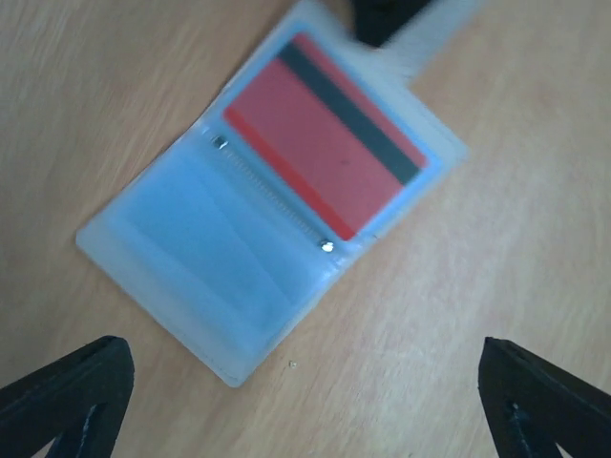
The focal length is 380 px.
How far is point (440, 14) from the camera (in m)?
0.20
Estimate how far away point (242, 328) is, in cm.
18.0
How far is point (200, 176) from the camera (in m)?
0.18
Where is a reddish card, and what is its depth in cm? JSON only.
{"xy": [302, 114], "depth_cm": 18.4}
